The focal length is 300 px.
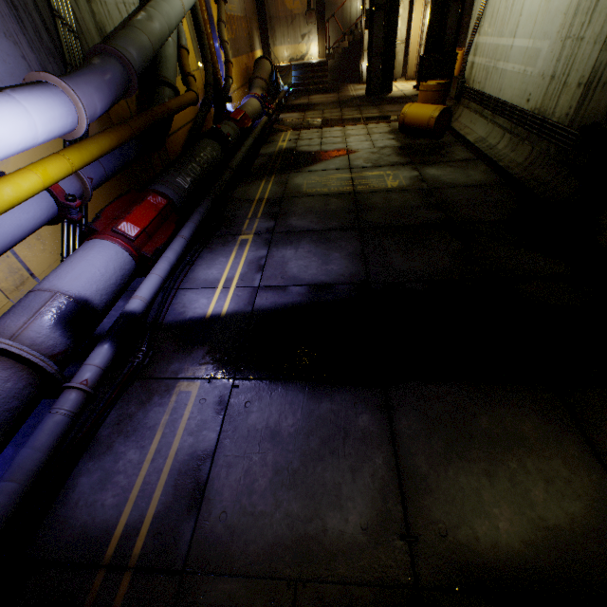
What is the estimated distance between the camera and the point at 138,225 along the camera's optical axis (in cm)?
440

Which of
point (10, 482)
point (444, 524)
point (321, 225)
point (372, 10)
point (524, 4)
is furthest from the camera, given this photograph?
point (372, 10)

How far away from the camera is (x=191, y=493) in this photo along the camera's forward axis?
7.73ft

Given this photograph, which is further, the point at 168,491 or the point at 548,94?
the point at 548,94

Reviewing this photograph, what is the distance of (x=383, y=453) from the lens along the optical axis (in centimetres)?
245

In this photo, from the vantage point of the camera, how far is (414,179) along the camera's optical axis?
6547mm

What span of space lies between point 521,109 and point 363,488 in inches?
321

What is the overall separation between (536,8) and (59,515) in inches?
416

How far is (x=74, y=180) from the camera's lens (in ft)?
12.9

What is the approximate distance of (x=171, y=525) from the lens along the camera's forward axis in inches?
87.0

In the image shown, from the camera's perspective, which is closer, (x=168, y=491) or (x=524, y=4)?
(x=168, y=491)

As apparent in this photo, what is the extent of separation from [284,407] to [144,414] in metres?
1.34

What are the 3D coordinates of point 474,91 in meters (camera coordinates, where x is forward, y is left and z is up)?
(8.57, -4.83, 5.99)

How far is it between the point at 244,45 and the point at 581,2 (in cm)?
1436

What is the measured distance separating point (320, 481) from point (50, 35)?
686 centimetres

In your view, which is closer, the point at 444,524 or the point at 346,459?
the point at 444,524

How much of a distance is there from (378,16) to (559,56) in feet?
34.7

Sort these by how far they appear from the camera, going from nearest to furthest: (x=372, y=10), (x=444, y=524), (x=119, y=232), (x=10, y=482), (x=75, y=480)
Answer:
(x=444, y=524)
(x=10, y=482)
(x=75, y=480)
(x=119, y=232)
(x=372, y=10)

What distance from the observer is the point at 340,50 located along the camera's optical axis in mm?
17062

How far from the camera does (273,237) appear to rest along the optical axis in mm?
5211

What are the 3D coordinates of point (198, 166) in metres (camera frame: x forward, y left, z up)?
(6.49, 2.24, 2.93)

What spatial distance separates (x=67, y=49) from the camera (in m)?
4.62

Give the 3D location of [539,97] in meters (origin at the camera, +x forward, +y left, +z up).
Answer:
(5.99, -4.65, 4.07)
